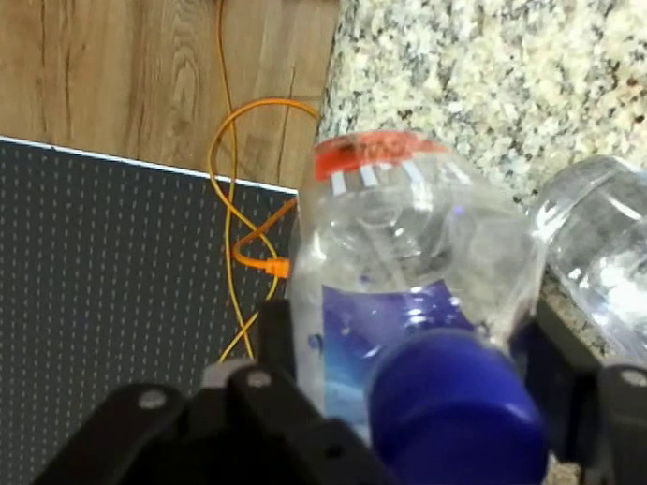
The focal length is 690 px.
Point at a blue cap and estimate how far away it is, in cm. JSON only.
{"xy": [454, 416], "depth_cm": 12.1}
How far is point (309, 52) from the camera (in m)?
1.191
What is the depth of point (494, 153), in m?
0.375
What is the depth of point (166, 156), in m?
1.269
